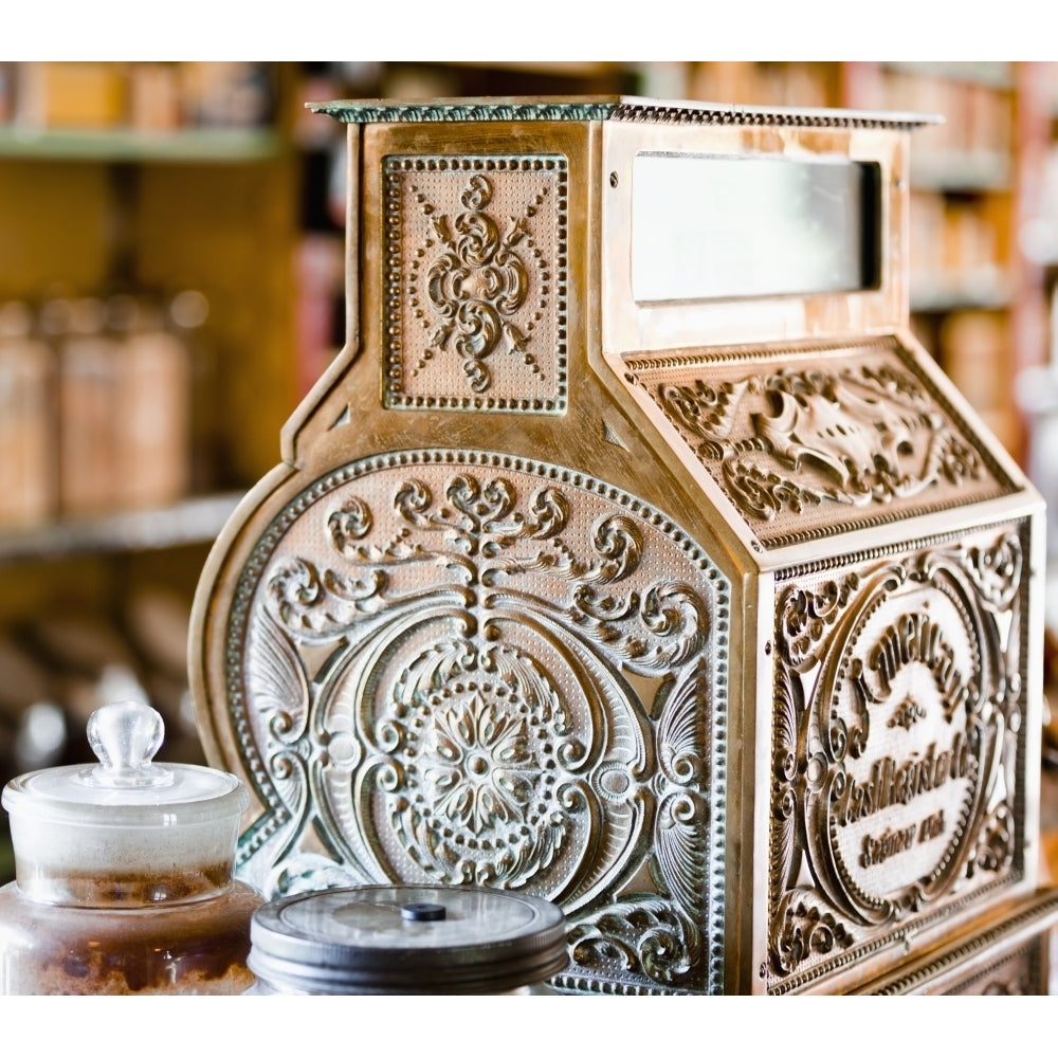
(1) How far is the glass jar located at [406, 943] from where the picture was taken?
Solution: approx. 98.2cm
